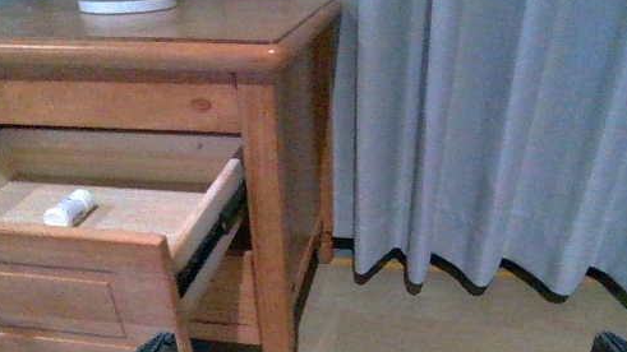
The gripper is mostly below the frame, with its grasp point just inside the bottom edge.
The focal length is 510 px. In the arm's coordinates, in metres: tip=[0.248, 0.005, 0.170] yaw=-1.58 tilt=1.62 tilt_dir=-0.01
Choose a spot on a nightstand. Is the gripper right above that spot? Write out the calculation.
Nightstand: pixel (270, 92)
Spot straight below the gripper: below the picture
Error right in the picture ~ -0.080 m
Error up in the picture ~ 0.428 m
Picture right, in the arm's axes = (cos(yaw), sin(yaw)) = (cos(-1.58), sin(-1.58)) = (-0.009, -1.000)
Picture up, in the arm's axes = (-sin(yaw), cos(yaw)) = (1.000, -0.009)
Move = error right * picture right + error up * picture up = -0.080 * (-0.009, -1.000) + 0.428 * (1.000, -0.009) = (0.429, 0.076) m
New position = tip + move = (0.248, 0.005) + (0.429, 0.076) = (0.677, 0.081) m
Length of the move = sqrt(0.429**2 + 0.076**2) = 0.436 m
Lined up (within 0.02 m)? 0.436 >= 0.02, so no
